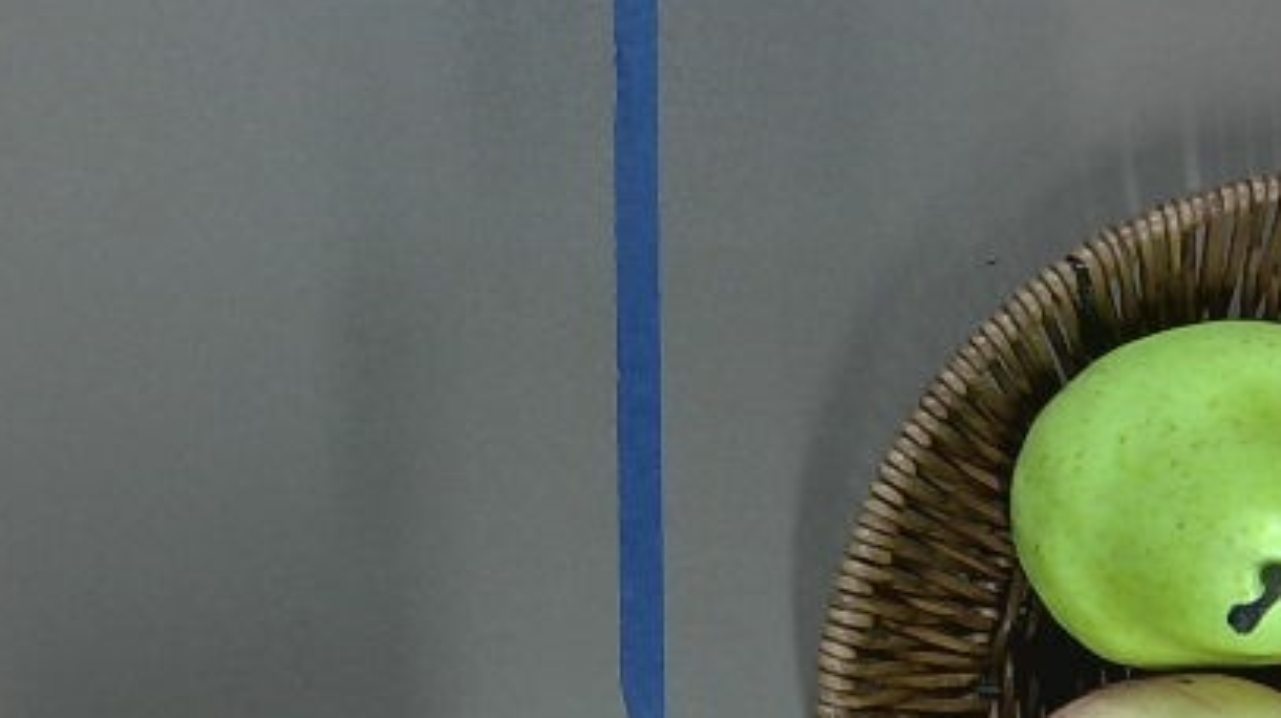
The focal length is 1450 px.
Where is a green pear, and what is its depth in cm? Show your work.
Location: (1210, 477)
Opposite edges: (1208, 322), (1208, 662)
Size in pixels = 662 - 322 = 340 px
Physical size ≈ 6.7 cm
Depth = focal length * physical size / size in pixels = 1450 * 6.7 / 340 = 28.6 cm
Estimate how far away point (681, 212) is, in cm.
33.7
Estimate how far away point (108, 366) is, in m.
0.328
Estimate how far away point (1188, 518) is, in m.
0.265
